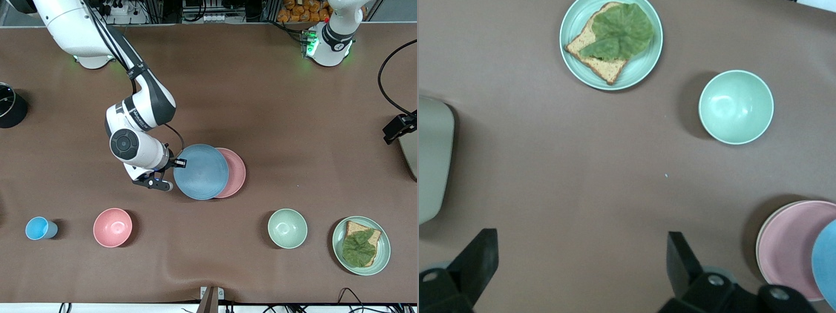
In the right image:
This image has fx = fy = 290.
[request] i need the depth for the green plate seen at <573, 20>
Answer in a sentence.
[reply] Measured from the camera, the green plate seen at <573, 20> is 22.2 inches away.
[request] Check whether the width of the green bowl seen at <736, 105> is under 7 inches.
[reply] yes
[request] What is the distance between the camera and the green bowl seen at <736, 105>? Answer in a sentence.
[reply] The range from the camera to the green bowl seen at <736, 105> is 21.8 inches.
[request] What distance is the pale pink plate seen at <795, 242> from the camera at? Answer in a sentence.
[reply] The z-distance from the camera to the pale pink plate seen at <795, 242> is 21.6 inches.
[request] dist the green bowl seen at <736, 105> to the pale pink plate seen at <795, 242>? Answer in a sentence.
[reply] The actual distance between the green bowl seen at <736, 105> and the pale pink plate seen at <795, 242> is close to 11.3 inches.
